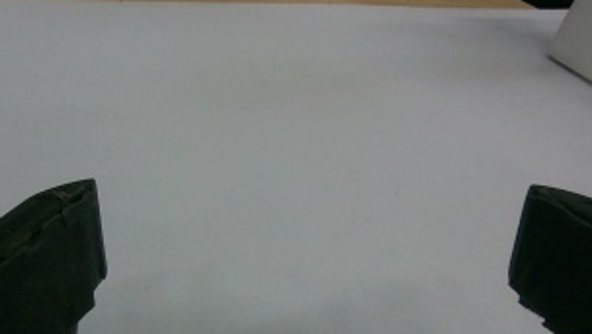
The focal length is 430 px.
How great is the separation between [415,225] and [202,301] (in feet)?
0.366

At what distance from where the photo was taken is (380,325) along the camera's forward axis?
164mm

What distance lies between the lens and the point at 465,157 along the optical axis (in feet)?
0.883

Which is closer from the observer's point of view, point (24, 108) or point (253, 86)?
point (24, 108)

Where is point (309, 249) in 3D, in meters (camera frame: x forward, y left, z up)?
(0.186, -0.006, -0.036)

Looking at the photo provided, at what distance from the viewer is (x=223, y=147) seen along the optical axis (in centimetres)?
22.6

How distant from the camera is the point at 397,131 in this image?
0.275 metres

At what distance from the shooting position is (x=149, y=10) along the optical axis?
339 mm

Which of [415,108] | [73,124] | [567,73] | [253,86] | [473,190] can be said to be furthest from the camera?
[567,73]

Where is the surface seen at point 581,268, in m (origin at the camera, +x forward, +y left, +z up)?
(0.078, -0.051, -0.018)

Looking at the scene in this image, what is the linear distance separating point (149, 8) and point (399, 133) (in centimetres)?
22.4

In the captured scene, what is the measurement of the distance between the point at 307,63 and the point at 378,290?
0.196m

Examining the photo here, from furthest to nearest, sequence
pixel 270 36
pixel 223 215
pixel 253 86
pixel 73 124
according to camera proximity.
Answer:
pixel 270 36 → pixel 253 86 → pixel 73 124 → pixel 223 215

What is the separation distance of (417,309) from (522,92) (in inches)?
10.34

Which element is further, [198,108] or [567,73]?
[567,73]

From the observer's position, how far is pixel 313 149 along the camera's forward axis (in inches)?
9.51

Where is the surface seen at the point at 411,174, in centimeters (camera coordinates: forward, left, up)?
(24.3, -6.4, -0.5)

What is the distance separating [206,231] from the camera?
180mm

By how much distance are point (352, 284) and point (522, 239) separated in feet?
0.313

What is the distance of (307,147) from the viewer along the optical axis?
0.792ft

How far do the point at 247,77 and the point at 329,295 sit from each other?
17.1 cm

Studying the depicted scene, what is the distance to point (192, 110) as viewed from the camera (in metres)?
0.246

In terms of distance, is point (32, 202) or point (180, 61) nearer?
point (32, 202)
